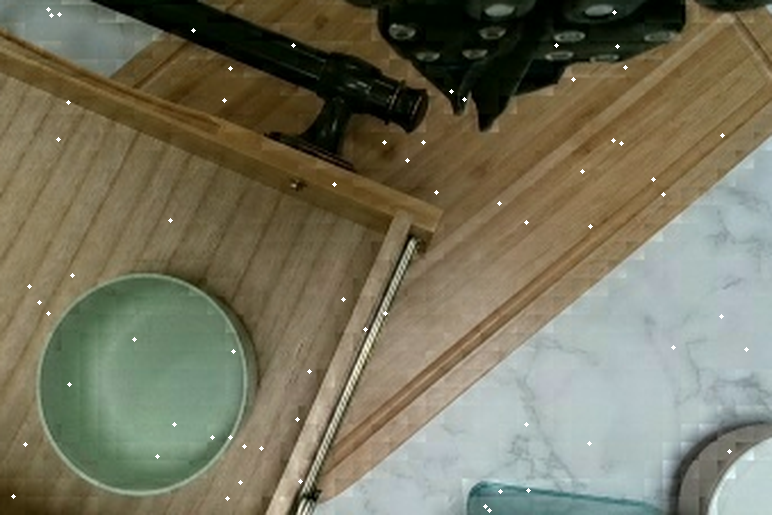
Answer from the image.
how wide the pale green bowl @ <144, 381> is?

116 millimeters

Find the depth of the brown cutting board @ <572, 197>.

426 millimeters

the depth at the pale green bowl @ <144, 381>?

415 millimeters

